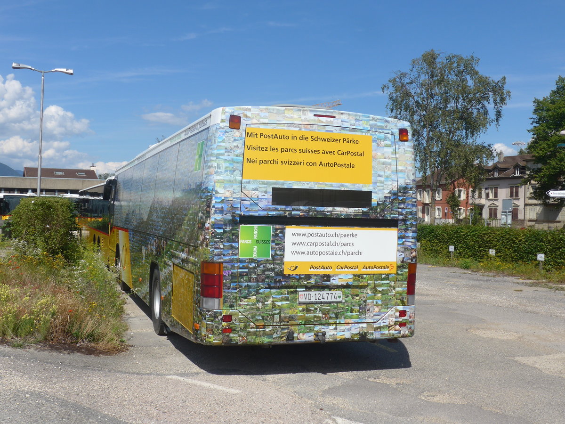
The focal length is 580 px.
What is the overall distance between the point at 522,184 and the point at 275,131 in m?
62.3

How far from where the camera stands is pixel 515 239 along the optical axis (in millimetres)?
23359

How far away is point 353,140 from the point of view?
6770 mm

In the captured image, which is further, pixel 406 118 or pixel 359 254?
pixel 406 118

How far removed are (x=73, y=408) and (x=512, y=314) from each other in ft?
31.7

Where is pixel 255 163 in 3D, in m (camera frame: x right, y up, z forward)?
(-0.29, 0.53, 6.38)

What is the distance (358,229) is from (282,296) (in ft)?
3.87

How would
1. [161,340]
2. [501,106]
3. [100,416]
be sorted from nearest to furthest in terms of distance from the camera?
[100,416], [161,340], [501,106]

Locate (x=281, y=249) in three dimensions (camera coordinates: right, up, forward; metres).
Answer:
(-0.01, -0.42, 6.45)

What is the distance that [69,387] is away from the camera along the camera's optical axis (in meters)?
5.50

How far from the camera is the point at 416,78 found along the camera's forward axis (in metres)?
47.4

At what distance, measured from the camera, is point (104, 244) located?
55.2ft

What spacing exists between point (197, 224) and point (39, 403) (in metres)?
2.42

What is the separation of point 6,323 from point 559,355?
7.35 m

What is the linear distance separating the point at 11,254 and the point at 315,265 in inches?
330

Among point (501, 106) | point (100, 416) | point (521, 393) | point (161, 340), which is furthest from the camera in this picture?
point (501, 106)

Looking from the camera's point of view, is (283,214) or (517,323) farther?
(517,323)

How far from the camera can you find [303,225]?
21.4ft

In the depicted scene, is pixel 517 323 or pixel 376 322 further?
pixel 517 323

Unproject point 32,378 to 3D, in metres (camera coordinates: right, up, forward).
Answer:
(-2.43, -1.62, 5.59)

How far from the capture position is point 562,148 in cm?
5194

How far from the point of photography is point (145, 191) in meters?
10.7

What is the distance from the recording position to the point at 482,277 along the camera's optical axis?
2089cm
